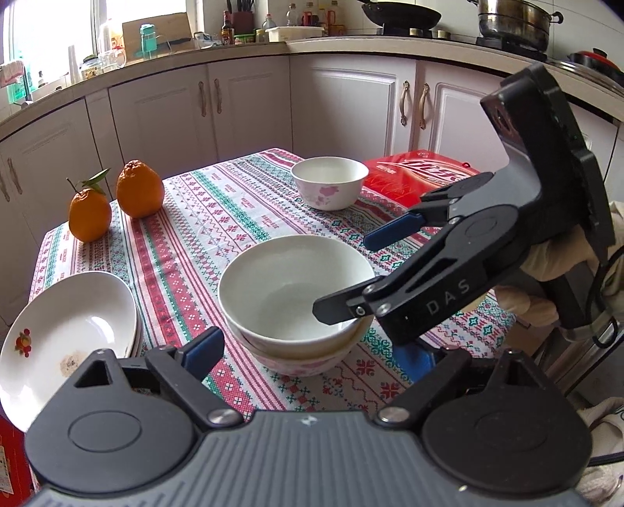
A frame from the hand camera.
- Poking the top plate near (x=87, y=312) so it moves away from the image's vertical centre line: left or right side?
= right
- If you swept your gaze across the photo from one side edge to the other, which edge, right or left, should you start from to reach the orange fruit near (x=139, y=185) as early as possible?
= left
- Would it be wrong to say the orange fruit near (x=139, y=185) is in the left half of the picture?
= no
